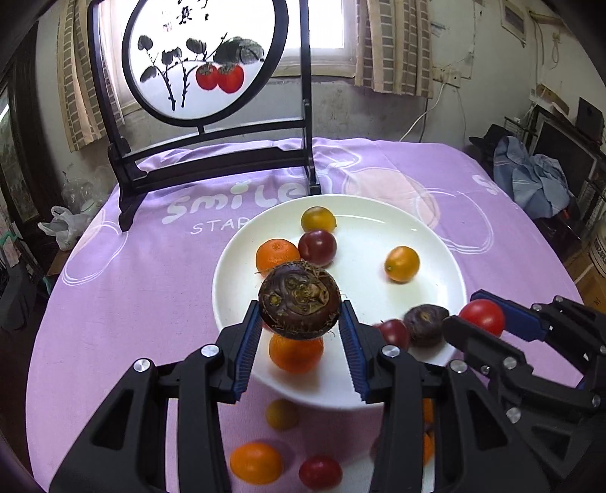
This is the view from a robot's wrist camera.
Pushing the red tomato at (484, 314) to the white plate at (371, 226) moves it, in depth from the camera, farther
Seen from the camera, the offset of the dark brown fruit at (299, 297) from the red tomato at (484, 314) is 4 inches left, 1 inch up and 1 inch forward.
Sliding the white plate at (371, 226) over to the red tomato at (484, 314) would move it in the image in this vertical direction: down.
